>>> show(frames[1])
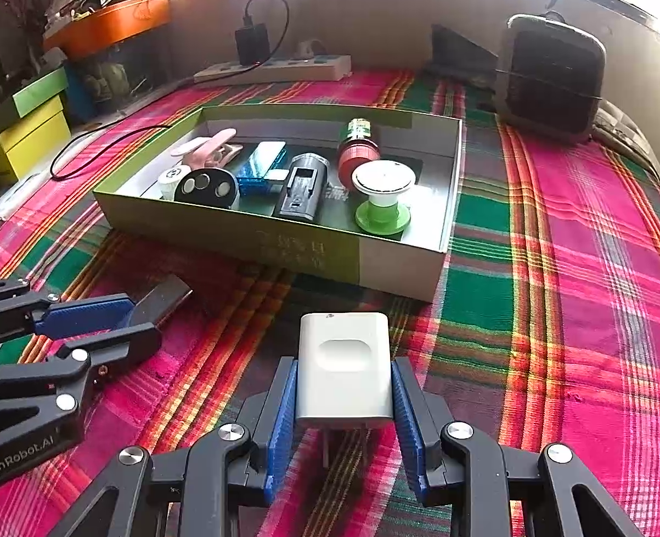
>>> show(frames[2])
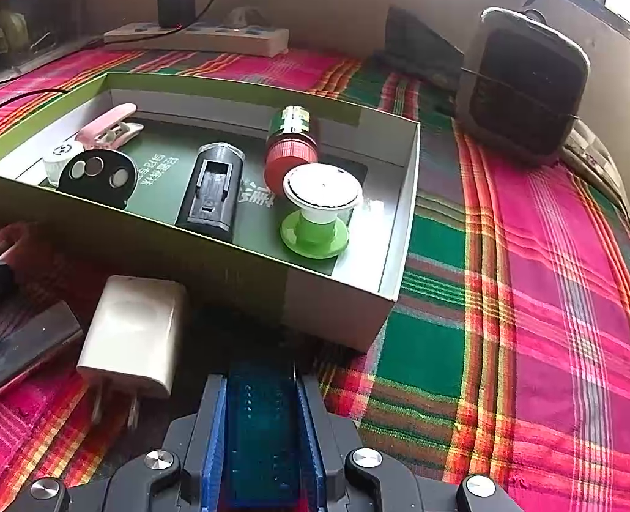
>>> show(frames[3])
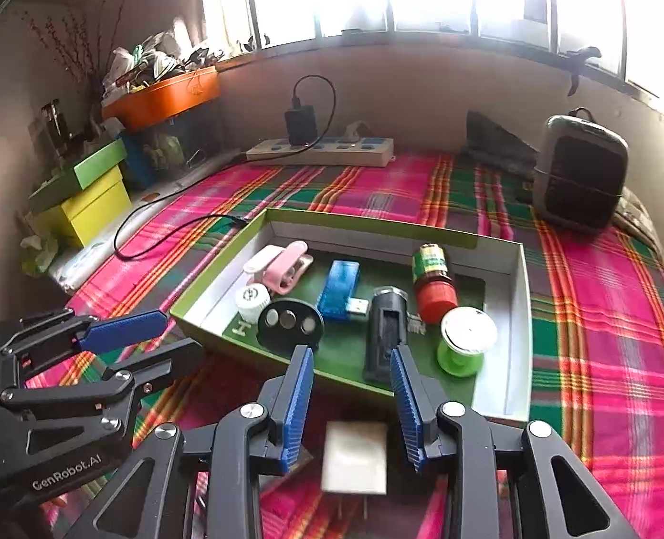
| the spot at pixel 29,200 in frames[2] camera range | 14.2 centimeters |
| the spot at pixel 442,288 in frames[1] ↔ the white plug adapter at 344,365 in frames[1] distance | 7.9 centimeters |
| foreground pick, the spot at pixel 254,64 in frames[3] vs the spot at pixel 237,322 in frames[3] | the spot at pixel 237,322 in frames[3] |
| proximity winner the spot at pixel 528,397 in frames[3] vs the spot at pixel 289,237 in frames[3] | the spot at pixel 528,397 in frames[3] |
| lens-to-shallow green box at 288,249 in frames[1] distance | 16.6 centimeters |
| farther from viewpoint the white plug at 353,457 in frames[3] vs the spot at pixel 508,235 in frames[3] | the spot at pixel 508,235 in frames[3] |
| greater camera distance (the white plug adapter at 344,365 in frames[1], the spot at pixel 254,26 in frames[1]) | the spot at pixel 254,26 in frames[1] |
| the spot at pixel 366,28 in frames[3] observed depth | 38.5 centimeters |
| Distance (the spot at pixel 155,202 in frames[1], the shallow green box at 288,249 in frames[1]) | 8.9 centimeters |
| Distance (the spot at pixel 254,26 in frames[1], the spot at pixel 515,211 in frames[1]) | 46.8 centimeters |
